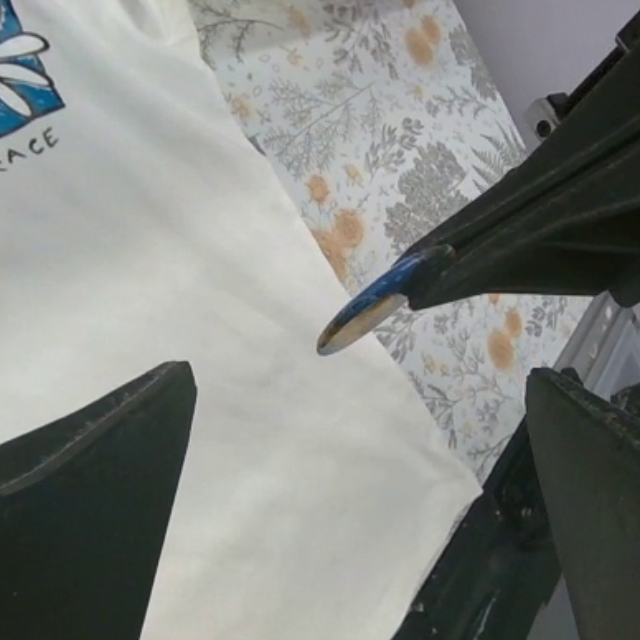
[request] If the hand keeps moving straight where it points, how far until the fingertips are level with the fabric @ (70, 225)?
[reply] 0.170m.
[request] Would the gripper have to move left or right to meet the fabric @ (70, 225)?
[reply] Left.
